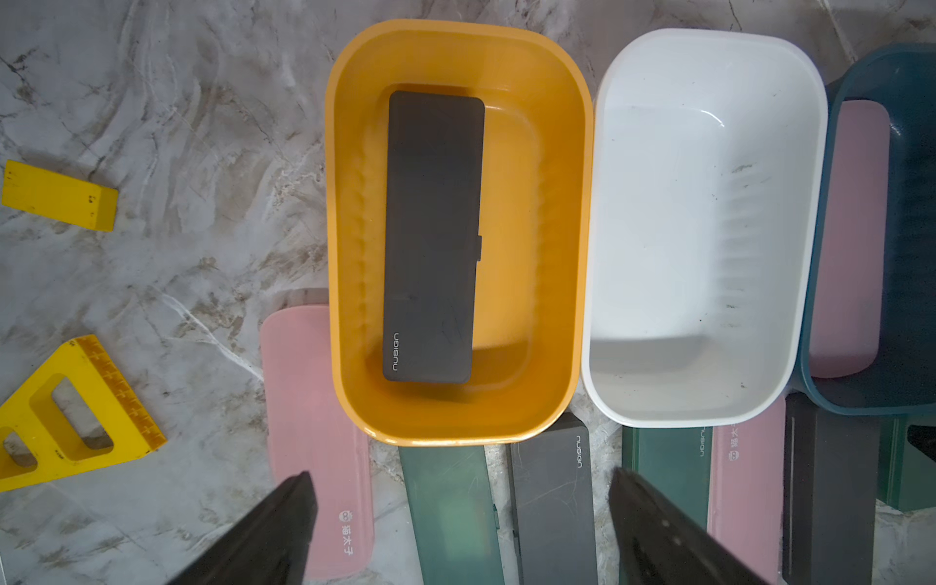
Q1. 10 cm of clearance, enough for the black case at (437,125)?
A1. yes

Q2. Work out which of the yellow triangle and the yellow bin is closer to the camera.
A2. the yellow bin

